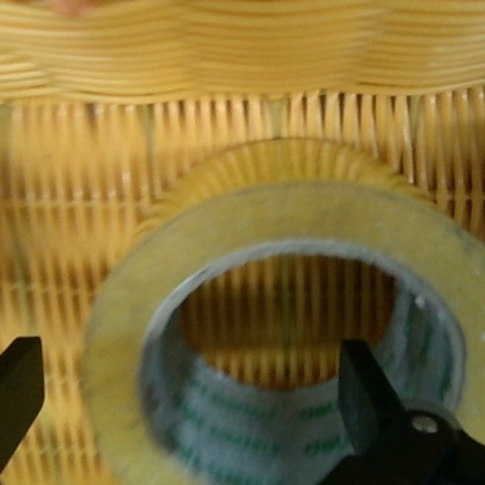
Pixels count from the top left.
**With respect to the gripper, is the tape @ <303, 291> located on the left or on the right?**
Right

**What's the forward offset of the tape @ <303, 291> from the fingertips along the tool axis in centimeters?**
1.4 centimeters

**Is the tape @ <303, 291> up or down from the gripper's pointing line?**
Up

